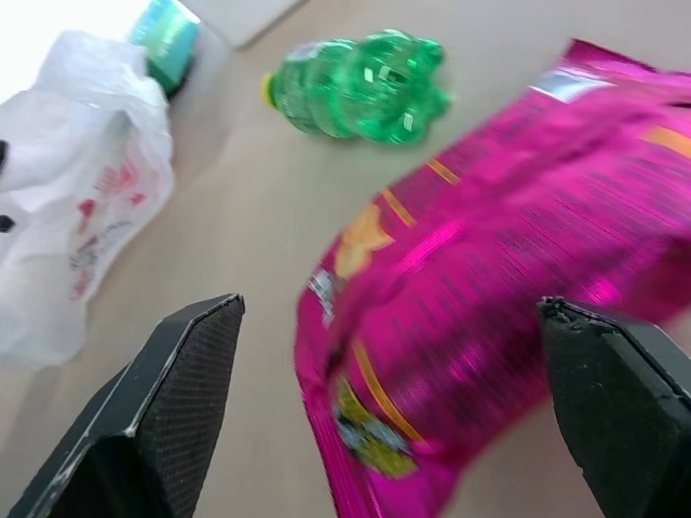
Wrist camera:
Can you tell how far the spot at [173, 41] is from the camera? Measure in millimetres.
About 505 mm
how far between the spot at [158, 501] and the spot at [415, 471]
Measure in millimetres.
About 68 mm
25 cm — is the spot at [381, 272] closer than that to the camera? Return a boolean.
True
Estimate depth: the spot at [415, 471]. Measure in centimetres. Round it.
About 11 cm
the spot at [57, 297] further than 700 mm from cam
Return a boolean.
False
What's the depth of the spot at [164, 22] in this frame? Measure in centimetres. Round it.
About 53 cm
